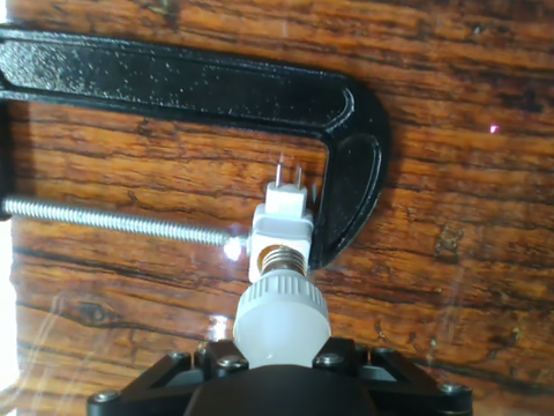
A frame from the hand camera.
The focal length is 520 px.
distance from camera to the point at (177, 158): 36.6cm
the black C-clamp at (351, 139) ↔ the white socket block at (283, 222) distance: 7.2cm
the point at (45, 217) distance to camera: 37.0cm
camera range to the white socket block at (283, 222): 35.3cm
sensor-to-black C-clamp at (351, 139) distance: 33.5cm
